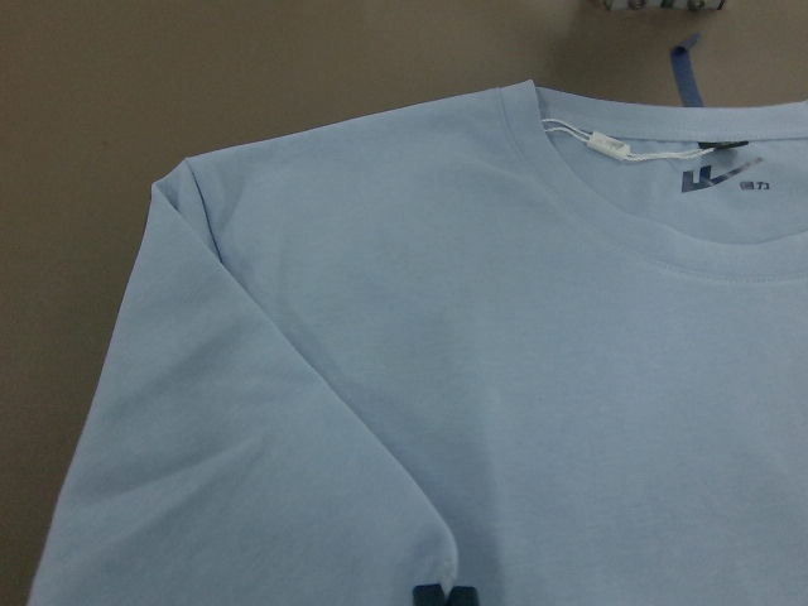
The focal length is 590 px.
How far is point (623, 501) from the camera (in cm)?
19.6
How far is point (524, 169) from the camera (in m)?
0.266
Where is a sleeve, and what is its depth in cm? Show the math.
Location: (225, 482)
Endpoints: (99, 380), (406, 473)
Size in the image = sqrt((406 - 99)^2 + (473 - 380)^2) = 321 px
Physical size ≈ 11.5 cm
Depth = focal length * physical size / size in the image = 590 * 11.5 / 321 = 21.1 cm
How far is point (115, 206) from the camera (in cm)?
25.2
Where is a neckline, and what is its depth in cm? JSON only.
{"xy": [775, 259], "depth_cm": 24.6}
